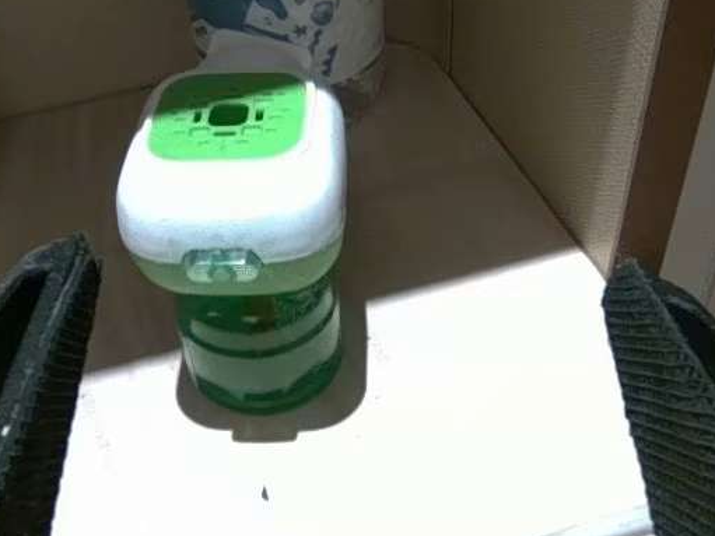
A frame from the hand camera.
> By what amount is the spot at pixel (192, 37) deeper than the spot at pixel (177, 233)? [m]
about 0.136m
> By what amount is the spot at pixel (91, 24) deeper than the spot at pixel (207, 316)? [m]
about 0.126m
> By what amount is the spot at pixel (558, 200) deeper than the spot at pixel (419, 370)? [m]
about 0.040m
